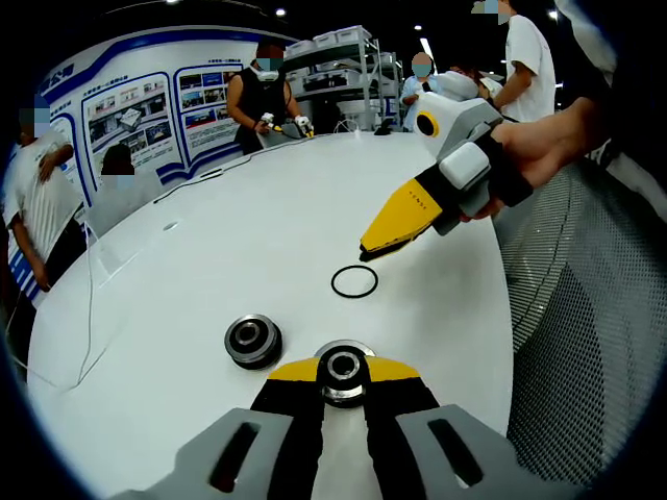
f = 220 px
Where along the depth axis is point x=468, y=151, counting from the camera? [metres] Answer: About 0.103 metres from the camera.
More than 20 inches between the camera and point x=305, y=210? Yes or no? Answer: no
